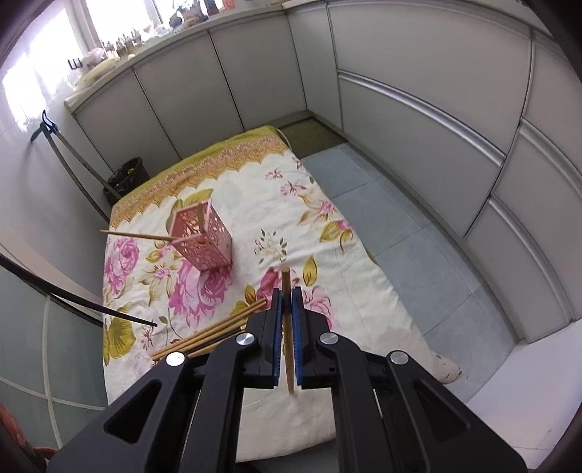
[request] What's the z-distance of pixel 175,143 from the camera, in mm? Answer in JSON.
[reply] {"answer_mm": 1046}
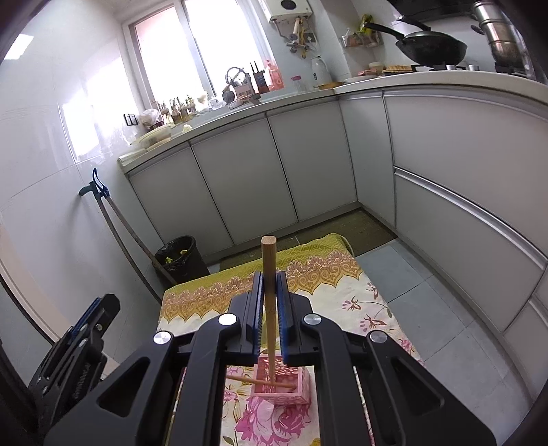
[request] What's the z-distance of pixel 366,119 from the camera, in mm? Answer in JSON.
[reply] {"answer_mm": 795}
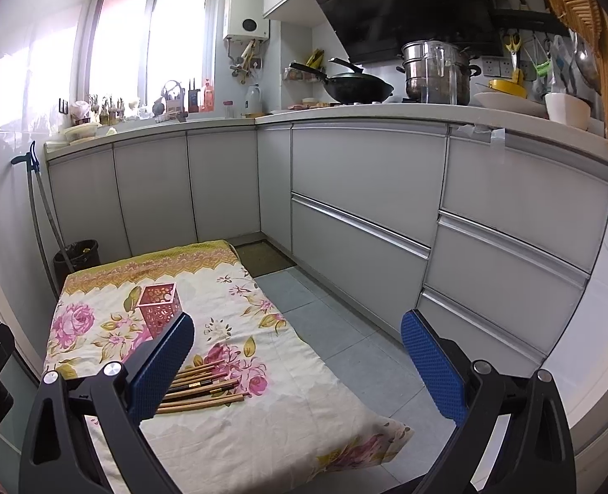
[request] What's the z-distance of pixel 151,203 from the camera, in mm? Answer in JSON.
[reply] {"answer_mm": 1173}
